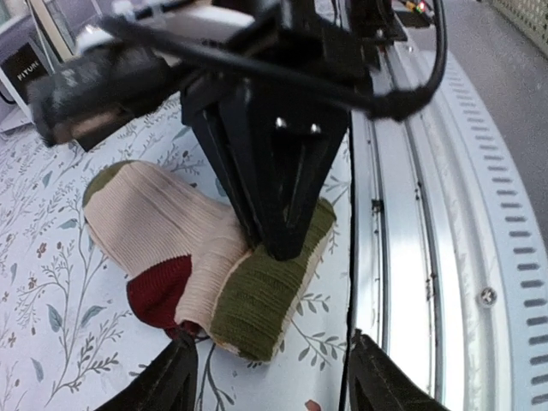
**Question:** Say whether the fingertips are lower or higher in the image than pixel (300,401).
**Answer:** Higher.

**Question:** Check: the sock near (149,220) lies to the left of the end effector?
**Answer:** Yes.

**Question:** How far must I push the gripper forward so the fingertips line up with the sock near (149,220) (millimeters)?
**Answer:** Approximately 109 mm.

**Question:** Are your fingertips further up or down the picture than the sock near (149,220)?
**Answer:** Down.

